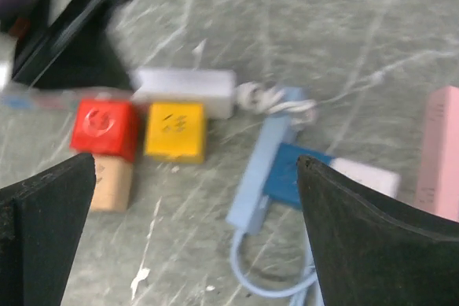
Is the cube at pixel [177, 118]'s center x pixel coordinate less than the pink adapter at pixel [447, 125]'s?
Yes
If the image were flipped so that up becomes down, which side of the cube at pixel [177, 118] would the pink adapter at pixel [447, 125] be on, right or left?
Right
